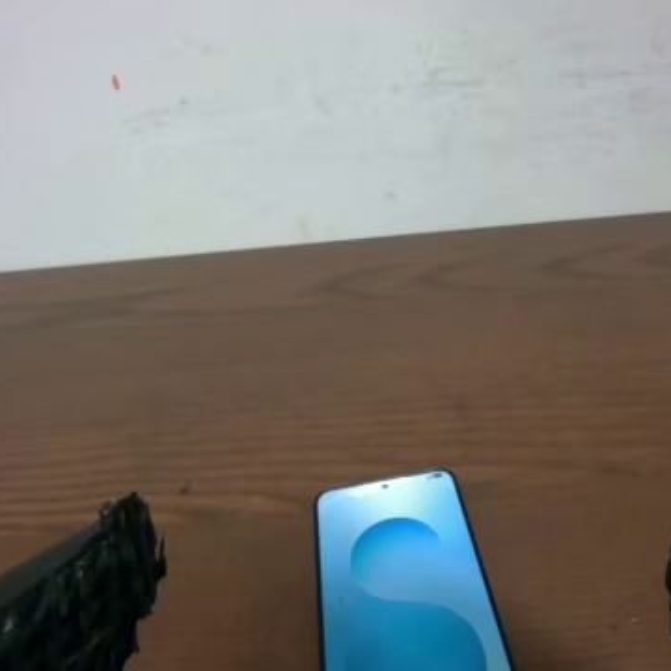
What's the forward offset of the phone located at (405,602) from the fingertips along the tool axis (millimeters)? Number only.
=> 112
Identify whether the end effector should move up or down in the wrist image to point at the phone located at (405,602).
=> down
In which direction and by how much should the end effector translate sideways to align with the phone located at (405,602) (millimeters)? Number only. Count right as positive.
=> -3
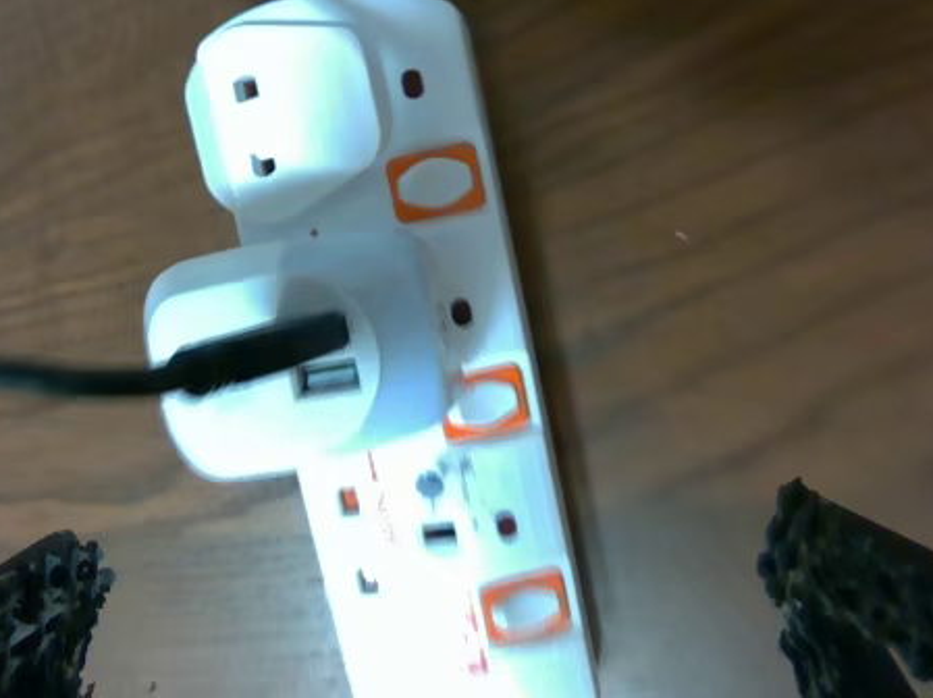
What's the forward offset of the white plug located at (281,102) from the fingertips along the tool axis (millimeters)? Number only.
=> 94
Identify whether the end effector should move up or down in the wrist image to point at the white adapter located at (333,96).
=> up
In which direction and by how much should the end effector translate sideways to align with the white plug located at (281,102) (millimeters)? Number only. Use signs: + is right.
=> -29
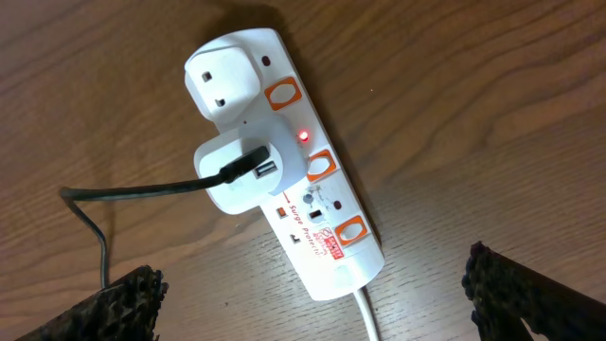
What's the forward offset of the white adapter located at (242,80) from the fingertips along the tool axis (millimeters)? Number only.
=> 131
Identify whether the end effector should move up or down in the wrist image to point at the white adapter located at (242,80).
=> up
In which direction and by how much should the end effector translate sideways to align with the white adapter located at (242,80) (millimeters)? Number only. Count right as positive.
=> -38
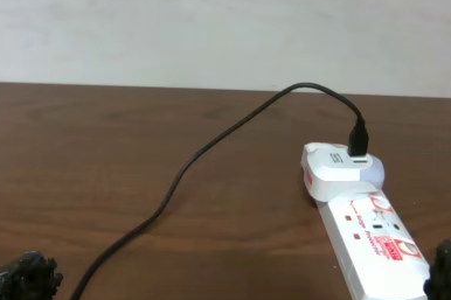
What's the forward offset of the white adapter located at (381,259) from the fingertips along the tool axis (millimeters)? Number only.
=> 157
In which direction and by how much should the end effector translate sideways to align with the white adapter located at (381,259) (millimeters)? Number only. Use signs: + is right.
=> +114
